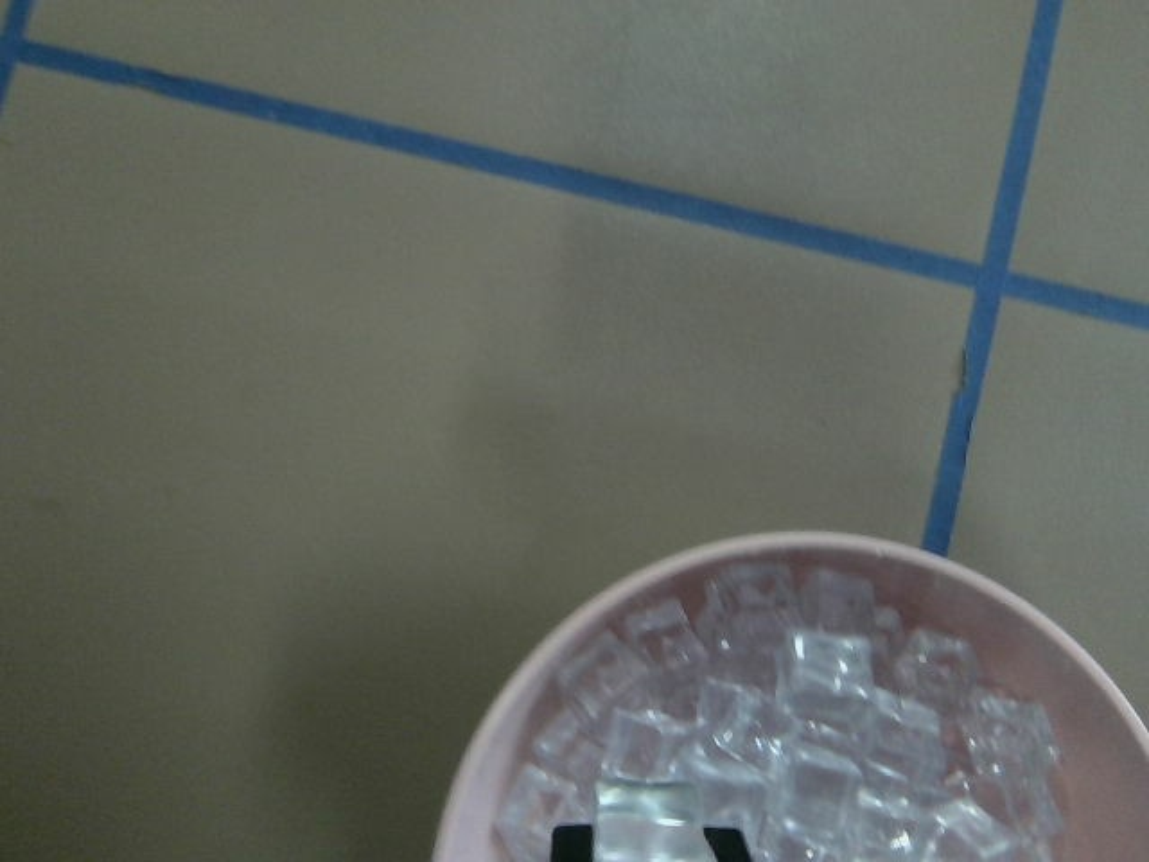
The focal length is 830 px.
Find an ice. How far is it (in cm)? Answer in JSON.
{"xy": [936, 668], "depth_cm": 26.3}
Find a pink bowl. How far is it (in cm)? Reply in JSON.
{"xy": [1027, 654], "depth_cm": 23.4}
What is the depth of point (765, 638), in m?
0.259
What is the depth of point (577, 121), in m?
0.331
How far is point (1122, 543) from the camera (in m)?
0.317
